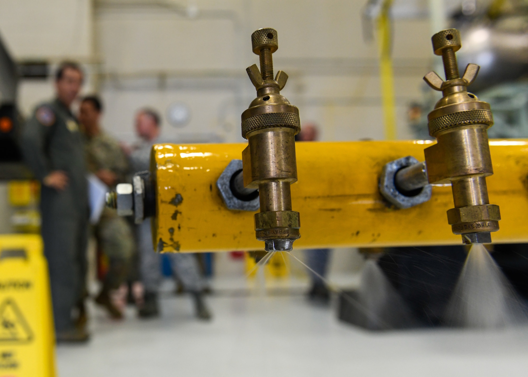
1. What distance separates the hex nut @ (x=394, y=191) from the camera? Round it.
It's roughly 15 inches from the lens.
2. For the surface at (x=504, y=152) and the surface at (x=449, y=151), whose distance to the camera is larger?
Looks like the surface at (x=504, y=152).
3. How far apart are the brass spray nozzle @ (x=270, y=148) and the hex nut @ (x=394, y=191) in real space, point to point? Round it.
They're about 5 inches apart.
